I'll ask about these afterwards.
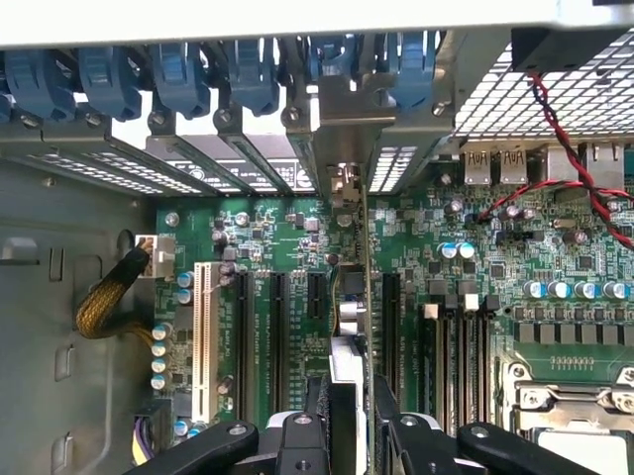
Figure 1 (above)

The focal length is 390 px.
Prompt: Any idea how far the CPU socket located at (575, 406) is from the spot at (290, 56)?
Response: Around 21.7cm.

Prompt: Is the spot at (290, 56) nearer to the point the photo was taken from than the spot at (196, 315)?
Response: Yes.

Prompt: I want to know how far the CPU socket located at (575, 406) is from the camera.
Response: Around 20.0cm.

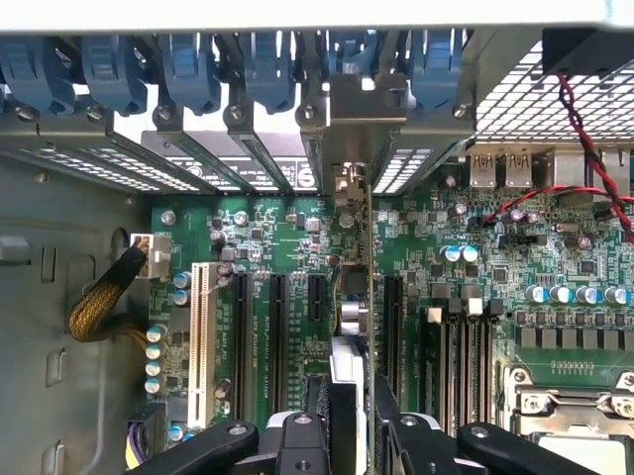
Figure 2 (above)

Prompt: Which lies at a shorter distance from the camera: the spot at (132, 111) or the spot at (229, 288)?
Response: The spot at (132, 111).

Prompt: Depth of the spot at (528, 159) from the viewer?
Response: Around 19.5cm.

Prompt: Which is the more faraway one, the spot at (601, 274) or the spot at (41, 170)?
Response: The spot at (601, 274).

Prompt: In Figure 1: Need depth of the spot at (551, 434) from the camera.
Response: Around 19.8cm.

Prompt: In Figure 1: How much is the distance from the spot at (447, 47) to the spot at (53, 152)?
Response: Around 12.8cm.

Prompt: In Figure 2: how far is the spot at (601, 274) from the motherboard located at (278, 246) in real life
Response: Around 17.5cm.

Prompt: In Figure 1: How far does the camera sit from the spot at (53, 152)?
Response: Around 13.0cm.

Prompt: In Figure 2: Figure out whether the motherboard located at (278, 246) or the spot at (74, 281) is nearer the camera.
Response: The spot at (74, 281).

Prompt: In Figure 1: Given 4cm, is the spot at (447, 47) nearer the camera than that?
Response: No.

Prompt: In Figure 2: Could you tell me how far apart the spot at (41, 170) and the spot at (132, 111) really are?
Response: Around 7.1cm.

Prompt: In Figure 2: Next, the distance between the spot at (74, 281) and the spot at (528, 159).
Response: Around 22.3cm.

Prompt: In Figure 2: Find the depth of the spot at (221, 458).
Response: Around 9.2cm.

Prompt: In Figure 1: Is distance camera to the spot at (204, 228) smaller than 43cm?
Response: Yes.

